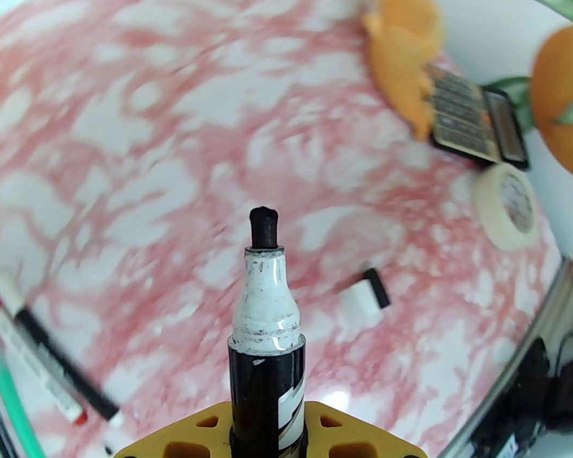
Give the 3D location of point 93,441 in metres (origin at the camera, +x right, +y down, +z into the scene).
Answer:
(-0.145, 0.161, 0.209)

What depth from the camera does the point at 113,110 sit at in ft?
0.938

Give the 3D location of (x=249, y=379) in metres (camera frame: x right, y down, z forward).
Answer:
(-0.007, 0.028, 0.063)

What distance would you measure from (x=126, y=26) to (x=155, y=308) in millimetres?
291

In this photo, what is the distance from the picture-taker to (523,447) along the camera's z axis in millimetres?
360

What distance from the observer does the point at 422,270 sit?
359 mm

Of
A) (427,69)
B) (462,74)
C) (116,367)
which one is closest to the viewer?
(116,367)

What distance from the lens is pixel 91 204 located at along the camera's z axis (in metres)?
0.259

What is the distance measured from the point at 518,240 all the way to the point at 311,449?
44.3 centimetres

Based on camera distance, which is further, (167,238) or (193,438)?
(167,238)

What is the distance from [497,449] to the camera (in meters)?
0.330

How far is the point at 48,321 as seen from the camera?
22.3cm

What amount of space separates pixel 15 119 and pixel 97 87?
0.283 ft

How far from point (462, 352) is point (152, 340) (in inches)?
12.59

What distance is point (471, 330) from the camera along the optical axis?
0.367m

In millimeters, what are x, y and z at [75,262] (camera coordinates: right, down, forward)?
(-161, 25, 243)

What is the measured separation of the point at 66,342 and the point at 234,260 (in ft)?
0.495

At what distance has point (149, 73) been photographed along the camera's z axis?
309 millimetres

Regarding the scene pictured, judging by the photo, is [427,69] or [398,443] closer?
[398,443]

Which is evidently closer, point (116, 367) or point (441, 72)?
point (116, 367)

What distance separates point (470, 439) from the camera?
1.089ft

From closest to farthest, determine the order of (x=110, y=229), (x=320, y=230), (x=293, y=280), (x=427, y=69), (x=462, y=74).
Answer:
(x=110, y=229)
(x=293, y=280)
(x=320, y=230)
(x=427, y=69)
(x=462, y=74)

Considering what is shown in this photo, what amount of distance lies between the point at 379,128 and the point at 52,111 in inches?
13.32
